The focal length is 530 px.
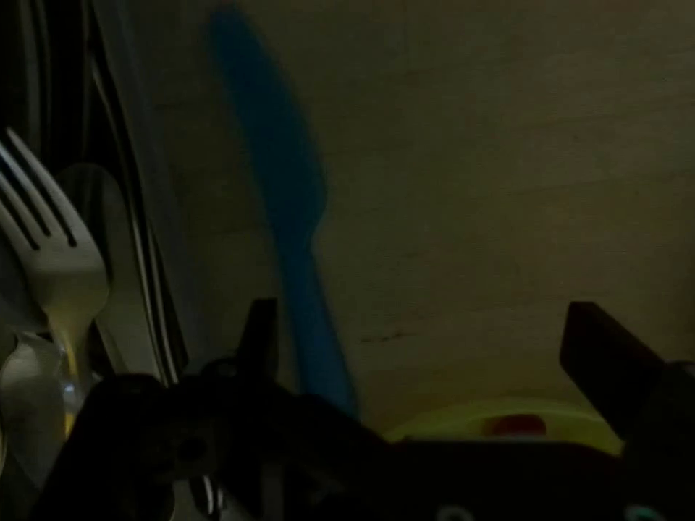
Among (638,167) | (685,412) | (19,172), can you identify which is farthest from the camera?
(638,167)

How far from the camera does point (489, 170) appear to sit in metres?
0.194

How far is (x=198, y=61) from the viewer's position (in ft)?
0.561

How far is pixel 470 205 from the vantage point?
0.199m

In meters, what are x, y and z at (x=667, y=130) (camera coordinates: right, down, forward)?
(0.112, -0.046, 0.193)

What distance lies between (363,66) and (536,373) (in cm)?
14.6

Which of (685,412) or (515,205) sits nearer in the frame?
(685,412)

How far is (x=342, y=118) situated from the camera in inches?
7.18

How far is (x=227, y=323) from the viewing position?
0.687 ft

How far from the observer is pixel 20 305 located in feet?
0.534

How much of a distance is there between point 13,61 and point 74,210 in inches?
1.85

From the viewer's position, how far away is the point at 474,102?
0.184 meters

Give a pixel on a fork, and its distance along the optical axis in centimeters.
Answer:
[61,268], 16.1 centimeters

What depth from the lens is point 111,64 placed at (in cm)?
12.9

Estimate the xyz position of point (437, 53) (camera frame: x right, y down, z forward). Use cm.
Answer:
(2.9, -6.8, 17.6)

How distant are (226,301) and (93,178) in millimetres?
69

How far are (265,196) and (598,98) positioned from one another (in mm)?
119

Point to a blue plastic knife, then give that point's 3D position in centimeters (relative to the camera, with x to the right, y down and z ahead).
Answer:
[285,195], at (-2.2, -2.3, 19.1)

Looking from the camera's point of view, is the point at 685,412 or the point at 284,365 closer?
the point at 685,412
